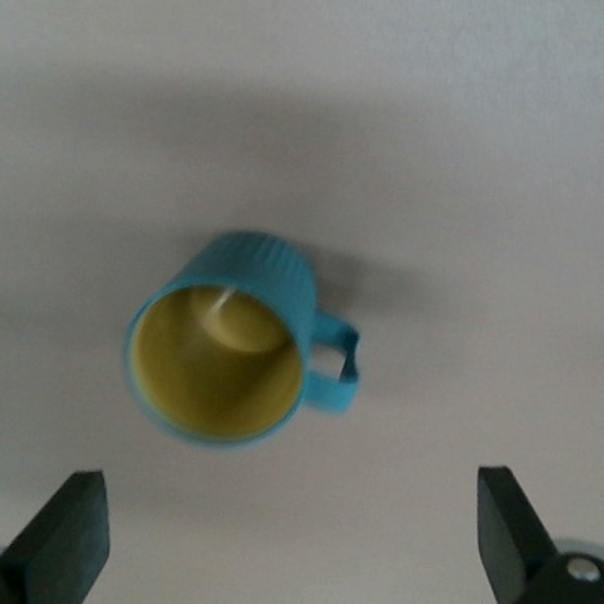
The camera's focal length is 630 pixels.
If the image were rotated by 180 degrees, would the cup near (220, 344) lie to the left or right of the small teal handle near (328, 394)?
right
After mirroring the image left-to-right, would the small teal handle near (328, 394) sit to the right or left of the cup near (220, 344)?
left
